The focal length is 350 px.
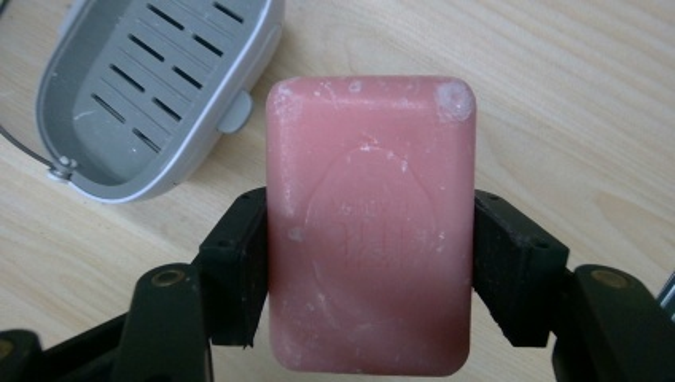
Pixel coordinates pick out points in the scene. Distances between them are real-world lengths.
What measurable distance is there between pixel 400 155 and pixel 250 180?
129 millimetres

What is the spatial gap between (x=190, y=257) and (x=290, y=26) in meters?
0.140

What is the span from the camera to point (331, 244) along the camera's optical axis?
82mm

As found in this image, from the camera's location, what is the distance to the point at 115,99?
0.160m

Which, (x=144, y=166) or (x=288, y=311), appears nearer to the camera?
(x=288, y=311)

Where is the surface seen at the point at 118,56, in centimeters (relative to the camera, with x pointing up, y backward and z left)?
(6.3, -16.0, 10.2)

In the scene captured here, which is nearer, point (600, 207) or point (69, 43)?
point (69, 43)

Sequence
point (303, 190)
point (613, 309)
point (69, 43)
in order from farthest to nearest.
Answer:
point (69, 43)
point (303, 190)
point (613, 309)

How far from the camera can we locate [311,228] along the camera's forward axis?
0.268 ft

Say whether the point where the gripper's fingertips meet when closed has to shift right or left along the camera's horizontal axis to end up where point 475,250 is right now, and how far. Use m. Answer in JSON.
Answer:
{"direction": "right", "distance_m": 0.027}

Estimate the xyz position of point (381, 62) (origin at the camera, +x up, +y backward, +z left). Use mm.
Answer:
(69, -185, -24)

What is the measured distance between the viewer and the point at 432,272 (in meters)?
0.082

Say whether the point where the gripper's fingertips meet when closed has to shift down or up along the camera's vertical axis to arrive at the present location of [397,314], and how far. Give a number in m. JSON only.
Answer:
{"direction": "down", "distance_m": 0.021}

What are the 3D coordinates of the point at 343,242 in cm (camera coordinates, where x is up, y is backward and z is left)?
(-1.2, -8.2, -0.2)

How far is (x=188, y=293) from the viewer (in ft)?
0.212

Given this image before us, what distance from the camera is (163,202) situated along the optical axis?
0.195 meters

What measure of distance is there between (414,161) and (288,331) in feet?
0.168

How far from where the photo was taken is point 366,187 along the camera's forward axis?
0.264ft

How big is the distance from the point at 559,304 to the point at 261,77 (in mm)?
168

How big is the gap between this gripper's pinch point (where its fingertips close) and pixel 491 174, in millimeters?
108

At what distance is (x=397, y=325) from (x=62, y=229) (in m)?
0.208

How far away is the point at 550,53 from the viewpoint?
181 mm

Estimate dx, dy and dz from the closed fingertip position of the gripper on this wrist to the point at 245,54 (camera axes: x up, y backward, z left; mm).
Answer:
(64, -29, 46)

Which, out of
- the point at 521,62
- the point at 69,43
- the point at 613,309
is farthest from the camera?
the point at 521,62

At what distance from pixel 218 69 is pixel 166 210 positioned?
3.71 inches

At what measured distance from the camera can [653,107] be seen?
18.2 centimetres

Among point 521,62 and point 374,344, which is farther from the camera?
point 521,62
